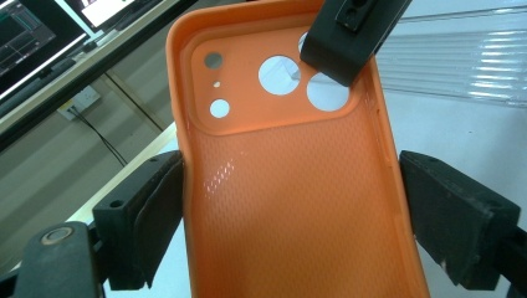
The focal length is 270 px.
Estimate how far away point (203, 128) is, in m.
0.095
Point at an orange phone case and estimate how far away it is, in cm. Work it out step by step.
Location: (297, 217)
Edge pixels: (185, 165), (392, 143)
Size in the image = sqrt((392 - 185)^2 + (165 - 143)^2) = 208 px
True size ≈ 6.7 cm
Depth = focal length * true size / size in the image = 270 * 6.7 / 208 = 8.7 cm
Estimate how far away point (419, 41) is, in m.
0.289
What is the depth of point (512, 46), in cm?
22.7
